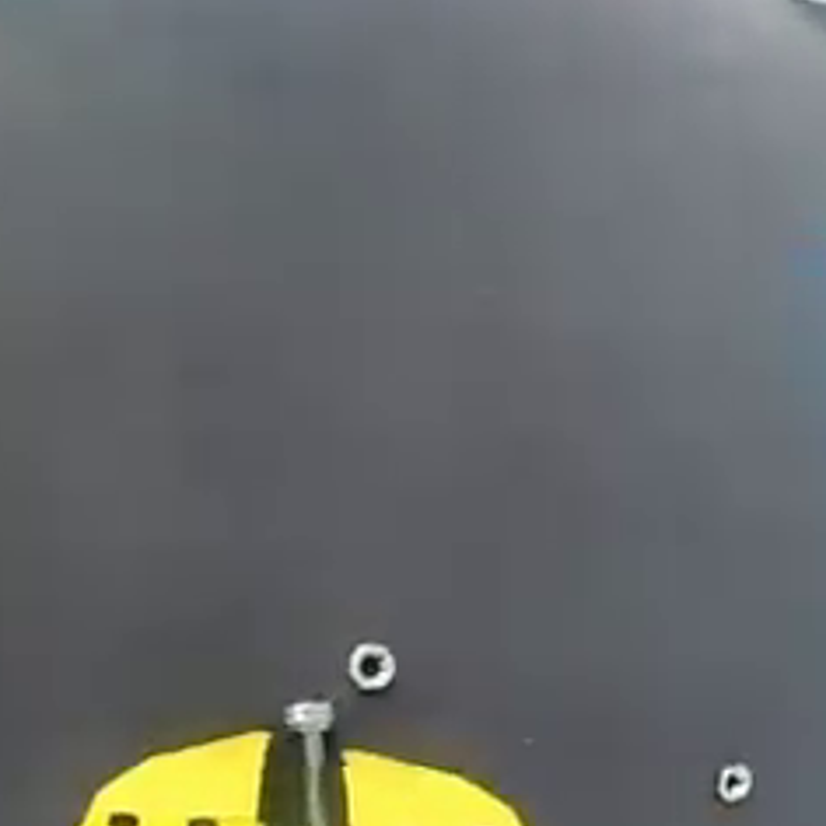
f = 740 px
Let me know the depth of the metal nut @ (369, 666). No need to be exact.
Somewhere near 126 mm.
